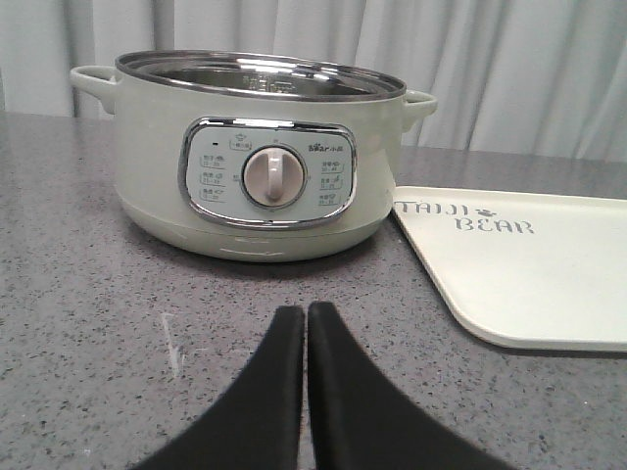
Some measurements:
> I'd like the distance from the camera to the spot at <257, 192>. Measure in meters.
0.313 m
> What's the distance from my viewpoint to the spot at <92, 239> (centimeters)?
39.2 cm
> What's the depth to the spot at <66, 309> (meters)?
0.305 m
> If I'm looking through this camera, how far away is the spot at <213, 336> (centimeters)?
29.4 cm
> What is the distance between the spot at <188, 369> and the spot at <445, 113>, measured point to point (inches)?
24.5 in
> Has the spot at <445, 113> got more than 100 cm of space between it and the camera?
No
